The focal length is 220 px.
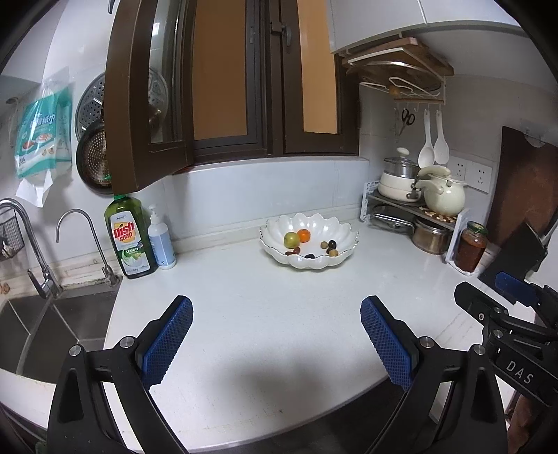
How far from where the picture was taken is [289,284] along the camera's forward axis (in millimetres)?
505

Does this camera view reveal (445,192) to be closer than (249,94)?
Yes

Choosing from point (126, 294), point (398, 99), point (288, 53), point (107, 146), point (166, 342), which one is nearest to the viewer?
point (166, 342)

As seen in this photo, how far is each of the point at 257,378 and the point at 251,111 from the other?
79.6 centimetres

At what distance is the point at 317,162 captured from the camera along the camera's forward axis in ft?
2.34

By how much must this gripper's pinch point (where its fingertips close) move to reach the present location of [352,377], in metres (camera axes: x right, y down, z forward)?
(0.121, 0.190, 0.144)

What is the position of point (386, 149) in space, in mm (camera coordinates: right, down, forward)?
(481, -383, 797)

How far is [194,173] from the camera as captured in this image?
22.74 inches

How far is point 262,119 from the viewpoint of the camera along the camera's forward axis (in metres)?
0.71

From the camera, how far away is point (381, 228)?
30.93 inches

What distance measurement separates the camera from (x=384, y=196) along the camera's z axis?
711 millimetres

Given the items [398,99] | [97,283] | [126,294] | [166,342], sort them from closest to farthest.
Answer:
[166,342] < [126,294] < [97,283] < [398,99]

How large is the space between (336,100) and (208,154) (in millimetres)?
553

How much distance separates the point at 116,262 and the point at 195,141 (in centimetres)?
48.7

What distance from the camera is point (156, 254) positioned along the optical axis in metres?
0.54

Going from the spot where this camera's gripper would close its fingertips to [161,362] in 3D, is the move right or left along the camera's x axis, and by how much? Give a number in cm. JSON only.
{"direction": "left", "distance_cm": 4.9}

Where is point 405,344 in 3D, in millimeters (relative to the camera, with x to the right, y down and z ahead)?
(52, 43, 67)

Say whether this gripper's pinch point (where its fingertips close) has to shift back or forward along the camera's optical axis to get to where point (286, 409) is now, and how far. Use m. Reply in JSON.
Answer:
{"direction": "forward", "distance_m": 0.104}

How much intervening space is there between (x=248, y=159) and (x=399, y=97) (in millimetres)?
640

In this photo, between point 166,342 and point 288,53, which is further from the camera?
point 288,53

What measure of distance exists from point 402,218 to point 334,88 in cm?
60.6

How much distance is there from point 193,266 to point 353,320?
0.44m

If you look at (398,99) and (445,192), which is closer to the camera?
(445,192)

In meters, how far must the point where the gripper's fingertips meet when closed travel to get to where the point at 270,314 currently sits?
0.31

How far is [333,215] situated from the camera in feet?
2.72

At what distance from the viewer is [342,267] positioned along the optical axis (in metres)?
0.56

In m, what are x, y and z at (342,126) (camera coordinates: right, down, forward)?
(0.270, -0.450, 0.760)
